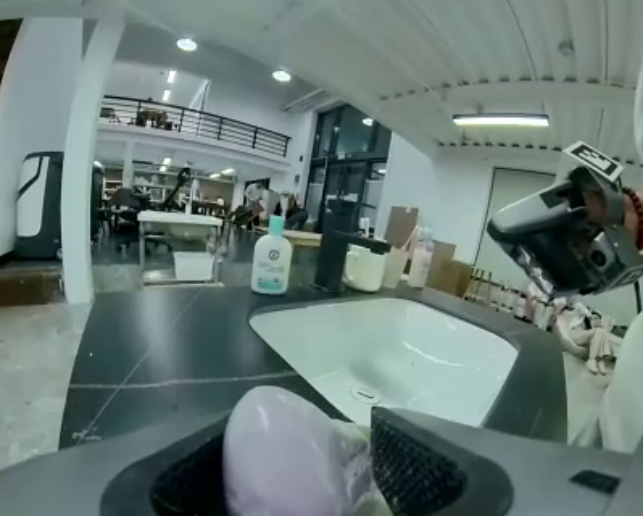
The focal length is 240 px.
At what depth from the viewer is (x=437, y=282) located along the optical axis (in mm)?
4370

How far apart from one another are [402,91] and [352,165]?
10.649 feet

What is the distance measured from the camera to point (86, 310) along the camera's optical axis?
4.713 feet

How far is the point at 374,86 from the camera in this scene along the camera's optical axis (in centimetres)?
291.2

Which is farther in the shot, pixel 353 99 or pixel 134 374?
pixel 353 99

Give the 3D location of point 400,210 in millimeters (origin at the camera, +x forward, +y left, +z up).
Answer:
(5113, -1680, 1034)

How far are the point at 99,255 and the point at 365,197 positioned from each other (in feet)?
17.55

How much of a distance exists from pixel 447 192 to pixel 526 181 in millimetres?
1428

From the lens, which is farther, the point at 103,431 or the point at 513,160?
the point at 513,160

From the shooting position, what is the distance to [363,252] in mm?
502

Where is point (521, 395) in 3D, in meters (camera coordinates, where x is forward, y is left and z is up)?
(0.202, -0.227, -0.146)

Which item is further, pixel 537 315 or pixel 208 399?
pixel 537 315

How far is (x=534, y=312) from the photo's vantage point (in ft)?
10.68

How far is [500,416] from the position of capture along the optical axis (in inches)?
6.65

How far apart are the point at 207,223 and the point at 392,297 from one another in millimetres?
1884

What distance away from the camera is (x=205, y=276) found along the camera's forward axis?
6.495 ft

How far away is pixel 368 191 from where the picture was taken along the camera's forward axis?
5861 millimetres

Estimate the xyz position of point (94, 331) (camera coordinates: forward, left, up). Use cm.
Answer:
(18.4, 23.1, -6.8)

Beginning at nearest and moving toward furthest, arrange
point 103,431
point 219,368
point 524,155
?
1. point 103,431
2. point 219,368
3. point 524,155

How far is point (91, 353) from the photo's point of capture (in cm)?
15.4

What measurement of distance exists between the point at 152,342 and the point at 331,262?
31.9cm

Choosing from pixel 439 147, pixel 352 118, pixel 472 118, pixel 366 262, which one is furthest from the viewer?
pixel 352 118

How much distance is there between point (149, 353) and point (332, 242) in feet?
1.11
